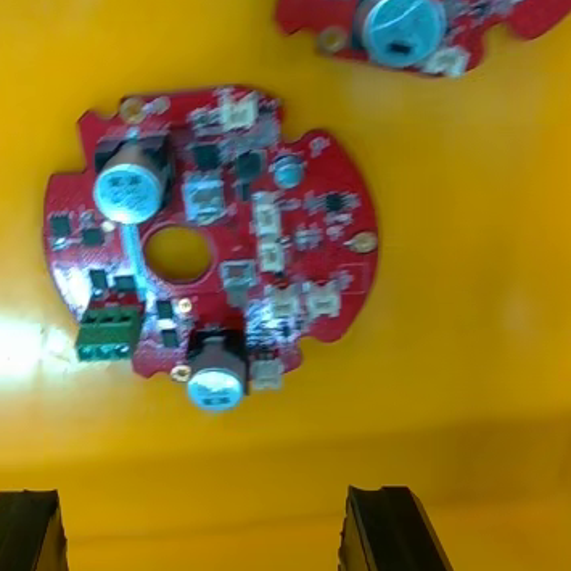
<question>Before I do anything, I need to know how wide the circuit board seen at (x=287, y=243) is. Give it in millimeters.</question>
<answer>91 millimeters</answer>
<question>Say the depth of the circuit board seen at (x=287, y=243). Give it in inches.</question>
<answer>7 inches</answer>
